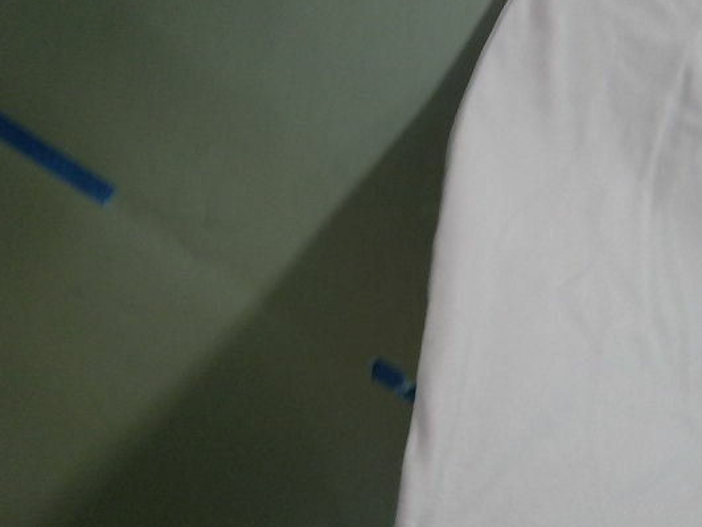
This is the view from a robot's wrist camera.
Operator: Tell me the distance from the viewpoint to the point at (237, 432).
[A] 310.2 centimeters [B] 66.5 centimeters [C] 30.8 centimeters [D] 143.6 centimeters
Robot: C
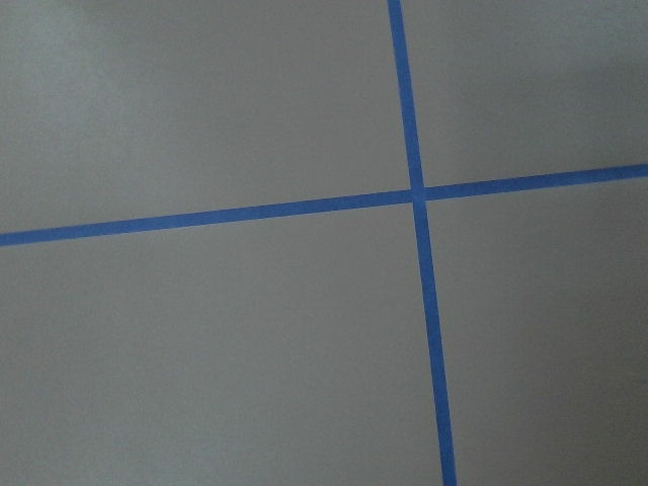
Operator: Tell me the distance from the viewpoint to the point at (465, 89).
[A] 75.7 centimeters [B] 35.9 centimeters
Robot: B
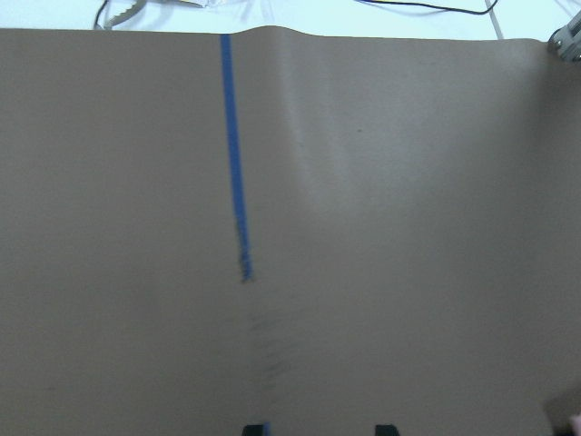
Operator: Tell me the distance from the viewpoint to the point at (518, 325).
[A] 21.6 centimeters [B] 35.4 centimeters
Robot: B
